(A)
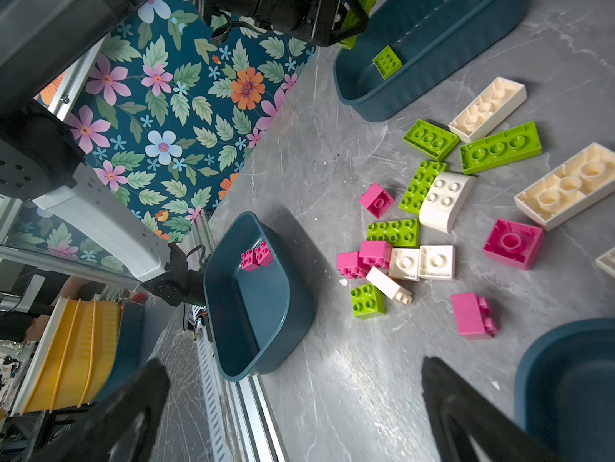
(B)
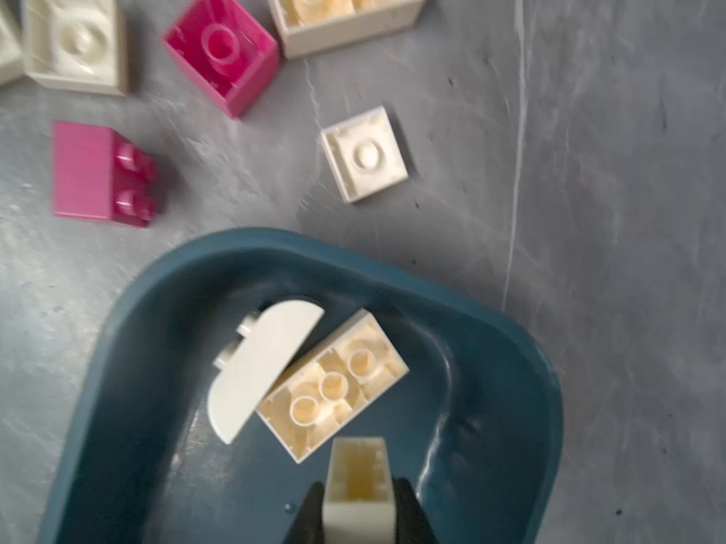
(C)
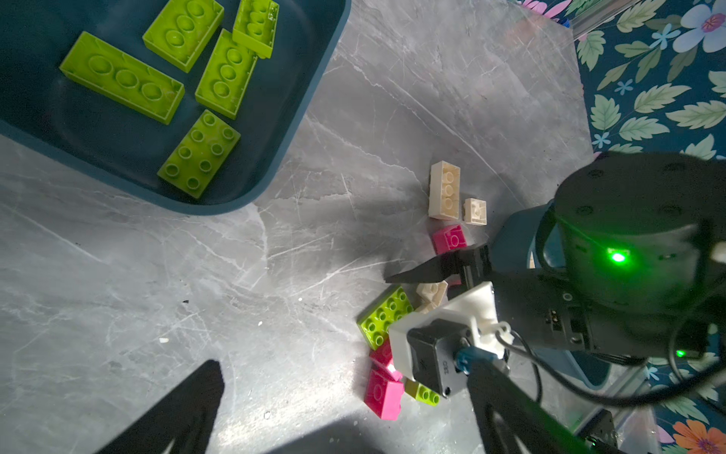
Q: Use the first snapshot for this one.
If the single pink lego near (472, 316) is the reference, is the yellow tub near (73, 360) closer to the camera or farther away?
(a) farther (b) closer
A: (a)
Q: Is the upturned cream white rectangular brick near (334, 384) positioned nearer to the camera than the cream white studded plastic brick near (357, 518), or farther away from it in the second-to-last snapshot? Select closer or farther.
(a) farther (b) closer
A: (a)
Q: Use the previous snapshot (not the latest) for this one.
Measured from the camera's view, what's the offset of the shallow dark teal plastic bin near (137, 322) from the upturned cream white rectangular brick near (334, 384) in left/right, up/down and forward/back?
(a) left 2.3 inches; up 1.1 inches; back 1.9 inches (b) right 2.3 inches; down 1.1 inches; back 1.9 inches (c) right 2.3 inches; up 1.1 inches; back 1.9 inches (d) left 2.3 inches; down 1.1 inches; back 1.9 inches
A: (a)
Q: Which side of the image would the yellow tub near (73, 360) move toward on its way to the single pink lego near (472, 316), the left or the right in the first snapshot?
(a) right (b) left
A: (a)
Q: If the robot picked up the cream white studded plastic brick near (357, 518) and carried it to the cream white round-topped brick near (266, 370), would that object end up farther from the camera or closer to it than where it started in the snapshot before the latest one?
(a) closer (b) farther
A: (b)
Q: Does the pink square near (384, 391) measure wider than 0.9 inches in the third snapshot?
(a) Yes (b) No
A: (a)
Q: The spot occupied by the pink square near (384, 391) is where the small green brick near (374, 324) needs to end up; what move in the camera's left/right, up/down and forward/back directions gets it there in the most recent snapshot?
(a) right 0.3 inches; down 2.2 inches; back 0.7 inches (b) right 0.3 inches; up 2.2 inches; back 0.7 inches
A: (a)
